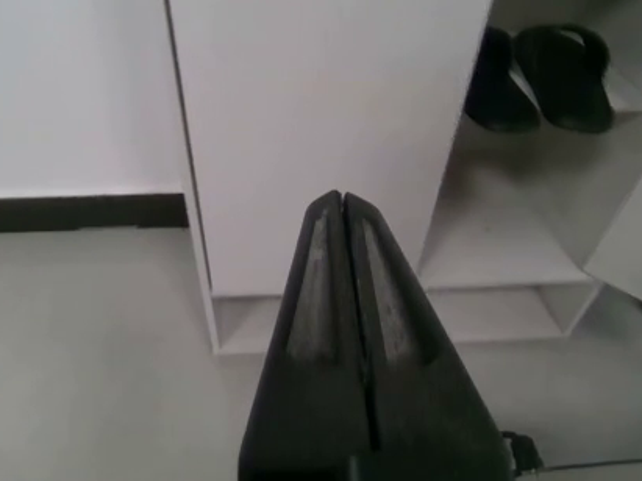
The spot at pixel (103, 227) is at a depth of 862 millimeters.
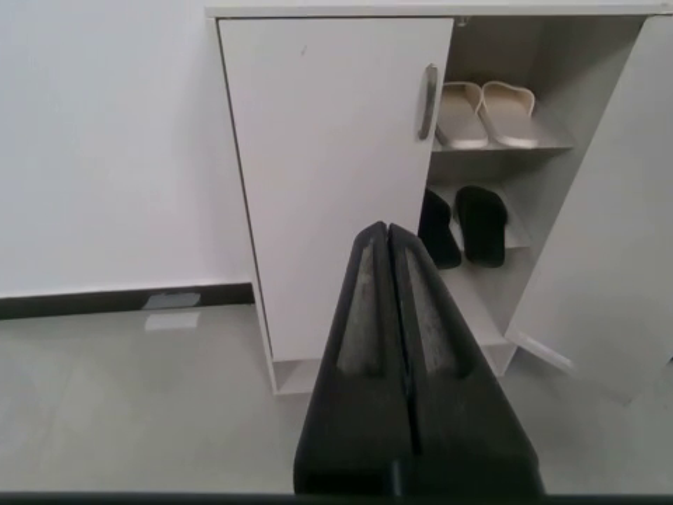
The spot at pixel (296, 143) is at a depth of 632 millimeters.
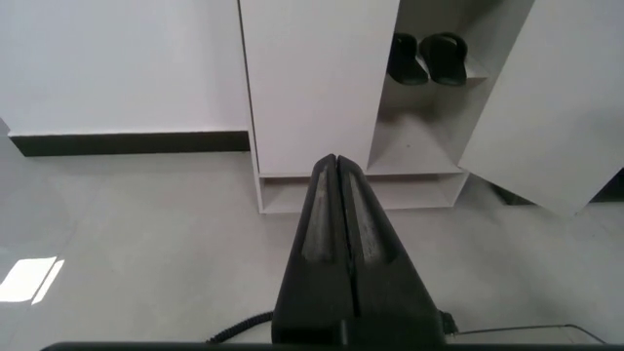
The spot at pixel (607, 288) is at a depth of 764 millimeters.
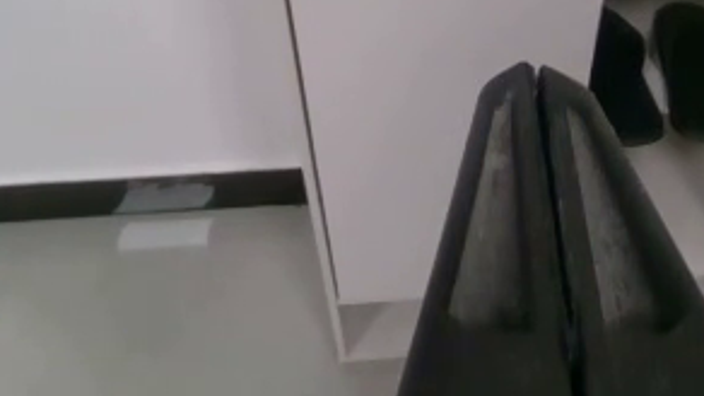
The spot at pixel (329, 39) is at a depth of 705 millimeters.
